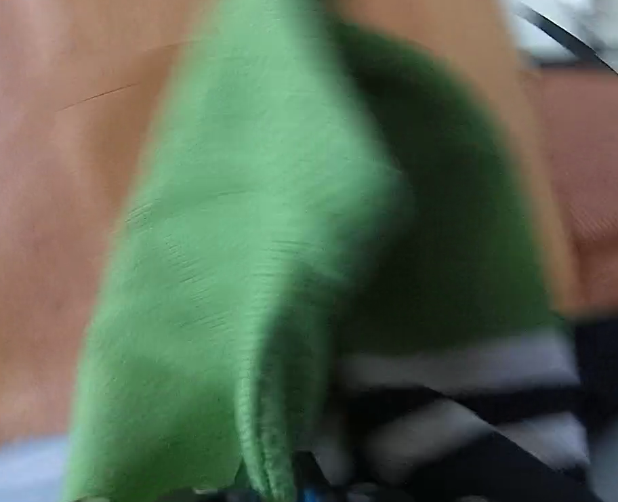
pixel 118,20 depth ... 0.421 m.
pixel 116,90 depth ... 0.434 m.
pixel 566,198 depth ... 0.498 m.
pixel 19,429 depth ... 0.460 m.
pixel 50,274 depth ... 0.454 m.
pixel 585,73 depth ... 0.498 m.
